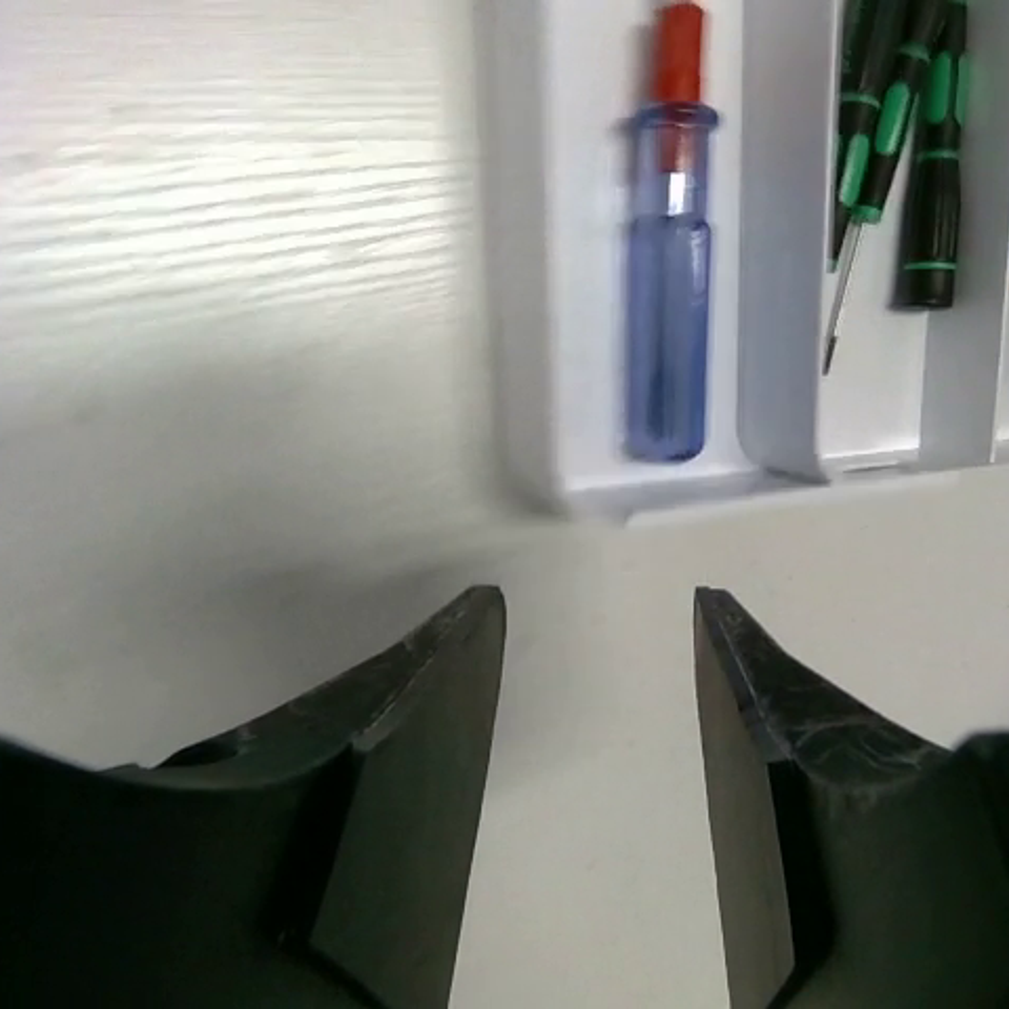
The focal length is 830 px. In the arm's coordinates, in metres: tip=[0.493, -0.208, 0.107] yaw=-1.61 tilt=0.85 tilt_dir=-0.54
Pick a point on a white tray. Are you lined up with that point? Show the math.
White tray: pixel (928, 394)
Where the gripper would land if lowered straight down: (452, 524)
Error right in the picture ≈ 0.168 m
Error up in the picture ≈ 0.034 m
Picture right, in the arm's axes = (cos(yaw), sin(yaw)) = (cos(-1.61), sin(-1.61)) = (-0.039, -0.999)
Picture up, in the arm's axes = (-sin(yaw), cos(yaw)) = (0.999, -0.039)
Move = error right × picture right + error up × picture up = 0.168 × (-0.039, -0.999) + 0.034 × (0.999, -0.039) = (0.027, -0.169) m
New position = tip + move = (0.493, -0.208) + (0.027, -0.169) = (0.520, -0.377) m
Distance to move = √(0.027² + (-0.169)²) = 0.171 m
Lined up (within 0.02 m)? 0.171 ≥ 0.02, so no
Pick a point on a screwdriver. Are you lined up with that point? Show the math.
Screwdriver: pixel (671, 232)
Where the gripper would land if lowered straight down: (452, 524)
Error right in the picture ≈ 0.059 m
Error up in the picture ≈ 0.079 m
Picture right, in the arm's axes = (cos(yaw), sin(yaw)) = (cos(-1.61), sin(-1.61)) = (-0.039, -0.999)
Picture up, in the arm's axes = (-sin(yaw), cos(yaw)) = (0.999, -0.039)
Move = error right × picture right + error up × picture up = 0.059 × (-0.039, -0.999) + 0.079 × (0.999, -0.039) = (0.077, -0.062) m
New position = tip + move = (0.493, -0.208) + (0.077, -0.062) = (0.570, -0.270) m
Distance to move = √(0.077² + (-0.062)²) = 0.099 m
Lined up (within 0.02 m)? 0.099 ≥ 0.02, so no
